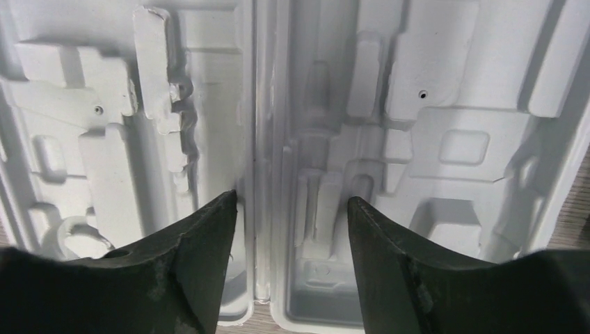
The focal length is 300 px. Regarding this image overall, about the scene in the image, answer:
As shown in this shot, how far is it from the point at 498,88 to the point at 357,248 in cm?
8.9

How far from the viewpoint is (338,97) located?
0.13m

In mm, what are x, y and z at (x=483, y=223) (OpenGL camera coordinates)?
(94, -28, -150)

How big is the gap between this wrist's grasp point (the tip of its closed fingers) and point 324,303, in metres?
0.07

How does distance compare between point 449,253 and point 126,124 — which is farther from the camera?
point 126,124

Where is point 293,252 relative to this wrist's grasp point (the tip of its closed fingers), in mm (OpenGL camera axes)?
(2, -27, -7)

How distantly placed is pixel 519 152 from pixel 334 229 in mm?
91

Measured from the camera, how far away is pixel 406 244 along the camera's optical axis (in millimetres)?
86

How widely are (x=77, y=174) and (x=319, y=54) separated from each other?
13.0 cm

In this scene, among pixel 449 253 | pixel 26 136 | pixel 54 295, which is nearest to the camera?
pixel 54 295

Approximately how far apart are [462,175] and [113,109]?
16.1 cm

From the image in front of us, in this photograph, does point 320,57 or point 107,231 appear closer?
point 320,57

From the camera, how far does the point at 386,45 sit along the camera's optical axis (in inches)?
4.64

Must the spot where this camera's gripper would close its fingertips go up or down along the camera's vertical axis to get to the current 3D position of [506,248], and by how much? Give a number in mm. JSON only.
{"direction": "down", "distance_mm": 24}

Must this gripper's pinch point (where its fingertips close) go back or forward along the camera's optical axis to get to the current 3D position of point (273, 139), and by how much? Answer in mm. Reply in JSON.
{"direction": "back", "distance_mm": 21}

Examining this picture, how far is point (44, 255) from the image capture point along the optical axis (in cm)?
16.0

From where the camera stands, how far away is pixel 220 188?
144 millimetres

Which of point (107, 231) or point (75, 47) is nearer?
point (75, 47)

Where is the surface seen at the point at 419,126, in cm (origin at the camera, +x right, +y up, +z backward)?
(5.4, 1.8, -13.2)

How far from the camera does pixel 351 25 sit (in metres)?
0.12

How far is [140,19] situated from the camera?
11.0 cm

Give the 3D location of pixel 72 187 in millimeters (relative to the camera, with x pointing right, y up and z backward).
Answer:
(-113, -10, -149)

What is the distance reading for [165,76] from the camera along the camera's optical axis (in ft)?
0.38

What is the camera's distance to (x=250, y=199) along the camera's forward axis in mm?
141

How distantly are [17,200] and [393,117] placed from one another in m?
0.19

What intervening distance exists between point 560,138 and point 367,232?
0.306 ft

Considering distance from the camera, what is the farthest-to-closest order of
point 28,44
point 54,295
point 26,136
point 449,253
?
point 26,136 > point 28,44 > point 449,253 > point 54,295
